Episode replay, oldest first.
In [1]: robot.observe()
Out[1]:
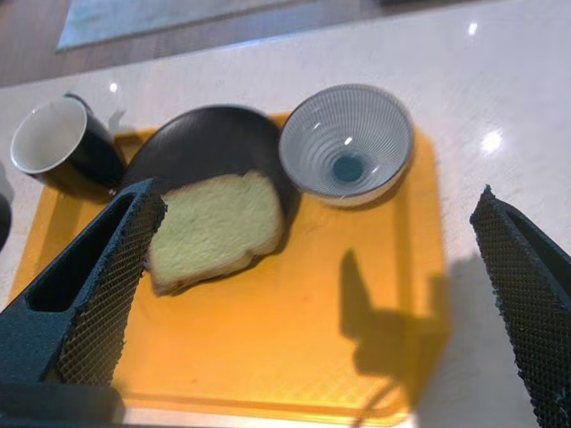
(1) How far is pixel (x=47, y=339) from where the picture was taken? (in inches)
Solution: approximately 3 in
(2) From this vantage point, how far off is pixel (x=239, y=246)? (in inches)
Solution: approximately 15 in
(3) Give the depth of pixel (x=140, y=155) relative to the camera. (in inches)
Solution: approximately 18 in
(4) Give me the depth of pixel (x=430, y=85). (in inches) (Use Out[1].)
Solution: approximately 17 in
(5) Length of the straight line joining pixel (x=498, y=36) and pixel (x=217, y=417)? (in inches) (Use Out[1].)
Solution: approximately 19 in
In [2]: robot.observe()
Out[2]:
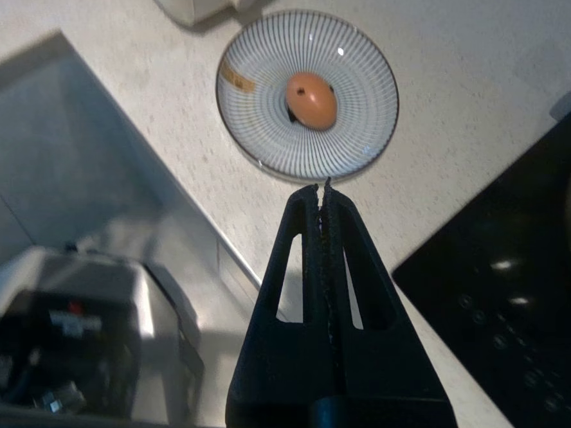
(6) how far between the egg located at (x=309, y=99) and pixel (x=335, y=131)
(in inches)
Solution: approximately 2 in
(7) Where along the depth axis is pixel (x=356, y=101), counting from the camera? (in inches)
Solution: approximately 17 in
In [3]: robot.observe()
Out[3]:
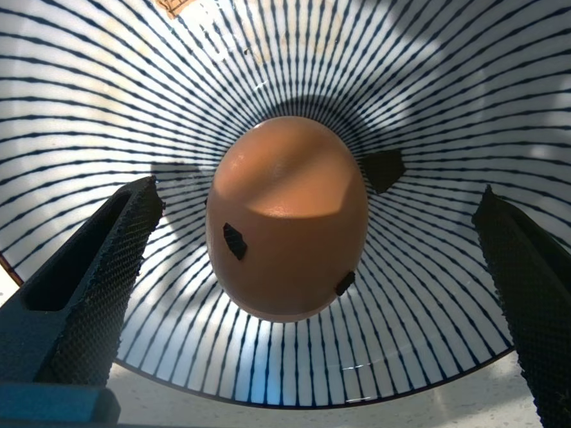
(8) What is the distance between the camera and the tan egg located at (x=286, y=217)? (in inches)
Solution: approximately 4 in
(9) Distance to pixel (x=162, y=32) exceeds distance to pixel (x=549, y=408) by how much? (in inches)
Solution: approximately 1 in
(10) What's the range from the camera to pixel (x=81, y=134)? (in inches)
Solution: approximately 5 in
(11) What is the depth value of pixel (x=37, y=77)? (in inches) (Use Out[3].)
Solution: approximately 4 in
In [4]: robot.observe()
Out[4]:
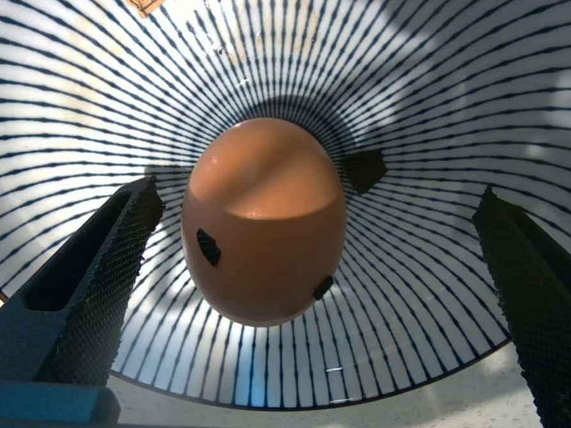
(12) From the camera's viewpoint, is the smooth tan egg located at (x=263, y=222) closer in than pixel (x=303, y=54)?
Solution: yes
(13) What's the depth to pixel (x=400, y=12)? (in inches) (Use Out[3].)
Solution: approximately 4 in
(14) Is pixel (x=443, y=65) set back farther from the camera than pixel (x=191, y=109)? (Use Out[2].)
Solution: yes
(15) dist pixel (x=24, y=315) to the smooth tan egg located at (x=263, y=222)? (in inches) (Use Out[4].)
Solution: approximately 2 in
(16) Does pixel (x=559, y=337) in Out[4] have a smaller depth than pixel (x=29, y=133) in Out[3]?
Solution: yes
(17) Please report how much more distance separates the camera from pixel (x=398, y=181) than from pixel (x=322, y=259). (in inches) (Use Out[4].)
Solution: approximately 1 in
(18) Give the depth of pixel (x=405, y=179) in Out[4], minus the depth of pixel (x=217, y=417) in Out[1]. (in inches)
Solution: -9 in
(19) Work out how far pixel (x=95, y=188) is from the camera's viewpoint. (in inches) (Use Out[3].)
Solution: approximately 5 in
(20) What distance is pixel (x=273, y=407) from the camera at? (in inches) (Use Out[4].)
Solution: approximately 6 in
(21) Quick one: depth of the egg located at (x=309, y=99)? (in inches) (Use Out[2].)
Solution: approximately 15 in
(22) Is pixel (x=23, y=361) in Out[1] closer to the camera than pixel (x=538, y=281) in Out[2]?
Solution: yes
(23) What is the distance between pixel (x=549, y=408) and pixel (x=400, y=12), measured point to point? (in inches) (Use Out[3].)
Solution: approximately 4 in
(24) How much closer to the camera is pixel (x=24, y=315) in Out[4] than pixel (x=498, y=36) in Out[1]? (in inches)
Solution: 15 in
